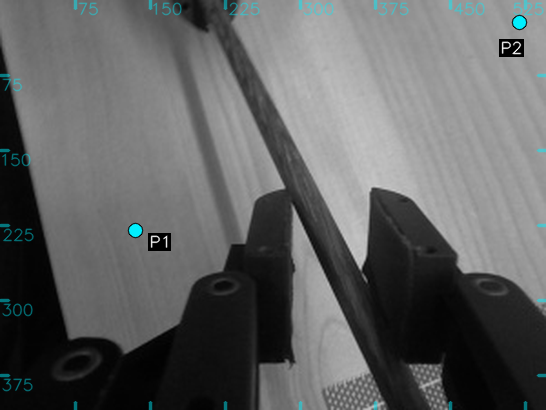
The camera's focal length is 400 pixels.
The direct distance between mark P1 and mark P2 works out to 21cm.
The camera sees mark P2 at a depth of 19cm.
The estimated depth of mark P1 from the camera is 16cm.
